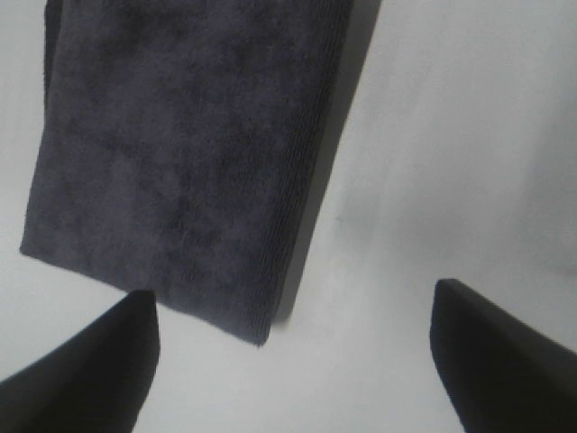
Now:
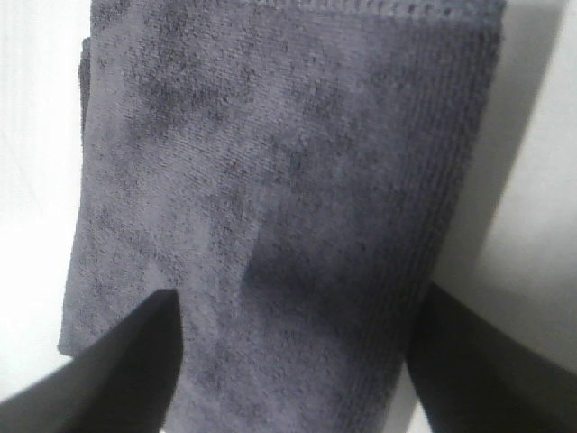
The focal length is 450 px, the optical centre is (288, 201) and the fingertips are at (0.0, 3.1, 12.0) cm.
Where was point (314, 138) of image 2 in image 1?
[253, 36]
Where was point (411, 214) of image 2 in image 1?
[315, 70]
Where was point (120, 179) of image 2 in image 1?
[90, 90]
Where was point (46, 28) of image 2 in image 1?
out of view
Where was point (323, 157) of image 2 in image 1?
[259, 48]
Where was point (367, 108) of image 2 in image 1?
[288, 10]
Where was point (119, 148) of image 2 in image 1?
[91, 64]
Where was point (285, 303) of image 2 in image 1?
[233, 153]
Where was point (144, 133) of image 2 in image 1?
[116, 49]
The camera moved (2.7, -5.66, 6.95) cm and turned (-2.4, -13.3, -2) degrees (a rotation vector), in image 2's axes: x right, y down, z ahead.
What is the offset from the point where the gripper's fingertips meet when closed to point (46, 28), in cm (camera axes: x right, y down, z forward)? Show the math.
Same point in image 1: out of view, so can't triangulate
Depth by eye ≈ 23.2 cm
Right of the camera ≈ -12.3 cm
Down from the camera ≈ -8.8 cm
Offset = (right, down, depth) − fingertips = (-12.3, -8.8, 23.2) − (0.0, 3.1, 12.0) = (-12.3, -11.9, 11.2) cm
Between the fingers? no
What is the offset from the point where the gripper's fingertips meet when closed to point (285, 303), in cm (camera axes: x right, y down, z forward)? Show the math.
Same point in image 1: (233, 153)
Lens distortion: small
With the camera's turn undone = (233, 153) rotated by (2.4, 13.3, 2) degrees = (340, 134)
Shift in y = 134 − 303 = -169 px
Pixels from centre = 134 − 201 = -67 px
Depth = (focal length × move down − pixels from centre × move ahead) / shift = (450 × (-5.66) − (-67) × 6.95) / (-169) = (-2547 − (-465.65)) / (-169) = -2081.35 / (-169) = 12.3 cm
Right of the camera = (x − centre x) × depth / focal length = (285 − 288) × 12.3 / 450 = -0.1 cm
Down from the camera = (y − centre y) × depth / focal length = (303 − 201) × 12.3 / 450 = 2.8 cm
Offset = (right, down, depth) − fingertips = (-0.1, 2.8, 12.3) − (0.0, 3.1, 12.0) = (-0.1, -0.3, 0.3) cm
Between the fingers? yes
